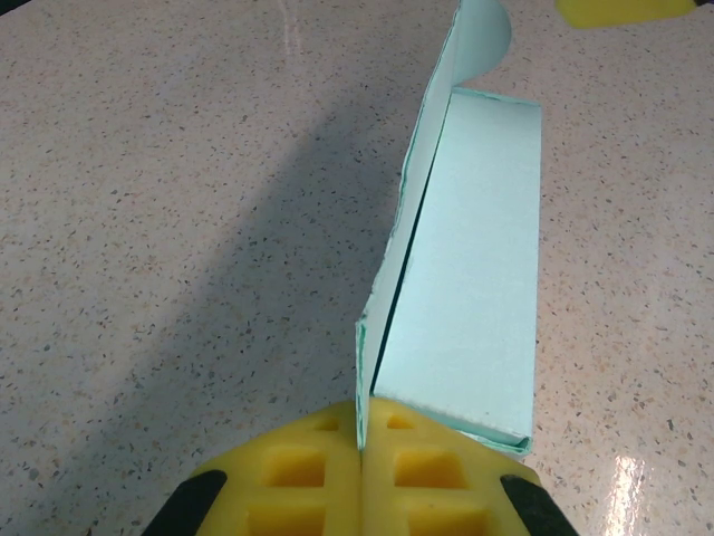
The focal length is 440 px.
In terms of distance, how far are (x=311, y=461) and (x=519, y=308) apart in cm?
7.7

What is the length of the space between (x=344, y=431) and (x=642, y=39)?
496 mm

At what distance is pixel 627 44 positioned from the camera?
40.5cm

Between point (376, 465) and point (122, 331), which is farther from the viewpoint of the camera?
point (122, 331)

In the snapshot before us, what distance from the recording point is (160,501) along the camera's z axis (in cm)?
19.0

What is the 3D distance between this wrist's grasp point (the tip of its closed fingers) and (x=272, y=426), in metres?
0.130

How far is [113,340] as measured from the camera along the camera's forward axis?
0.230 m

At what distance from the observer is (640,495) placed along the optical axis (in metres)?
0.196

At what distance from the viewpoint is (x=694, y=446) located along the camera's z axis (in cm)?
20.8

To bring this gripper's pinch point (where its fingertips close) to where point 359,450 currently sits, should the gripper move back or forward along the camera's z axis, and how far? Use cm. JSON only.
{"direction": "back", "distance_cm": 2.3}

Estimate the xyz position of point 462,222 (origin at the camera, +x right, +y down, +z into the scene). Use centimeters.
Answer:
(3.4, -1.5, 14.2)

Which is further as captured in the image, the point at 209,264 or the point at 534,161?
the point at 209,264

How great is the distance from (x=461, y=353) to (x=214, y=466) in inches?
2.70

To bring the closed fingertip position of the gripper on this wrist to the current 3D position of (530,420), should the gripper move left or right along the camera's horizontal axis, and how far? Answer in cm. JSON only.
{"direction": "right", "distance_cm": 4.0}

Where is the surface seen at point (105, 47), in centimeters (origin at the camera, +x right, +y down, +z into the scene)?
(-22.2, -19.4, 37.9)

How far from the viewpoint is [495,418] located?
103 mm

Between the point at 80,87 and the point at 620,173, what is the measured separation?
422 mm

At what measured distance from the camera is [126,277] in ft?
0.826

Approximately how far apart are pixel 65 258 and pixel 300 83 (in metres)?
0.219

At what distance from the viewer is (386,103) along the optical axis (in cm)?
34.6

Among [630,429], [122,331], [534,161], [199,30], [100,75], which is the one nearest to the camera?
[534,161]

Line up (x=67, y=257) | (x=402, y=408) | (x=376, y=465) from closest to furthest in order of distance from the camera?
(x=376, y=465) < (x=402, y=408) < (x=67, y=257)

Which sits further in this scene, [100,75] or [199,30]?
[199,30]

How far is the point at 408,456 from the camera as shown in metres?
0.070

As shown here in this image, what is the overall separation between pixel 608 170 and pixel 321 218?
210 millimetres

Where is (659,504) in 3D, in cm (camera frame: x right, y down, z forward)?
(13.7, 10.7, 19.4)

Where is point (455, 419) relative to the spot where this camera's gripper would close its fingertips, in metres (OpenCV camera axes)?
(0.022, 0.002, 0.010)
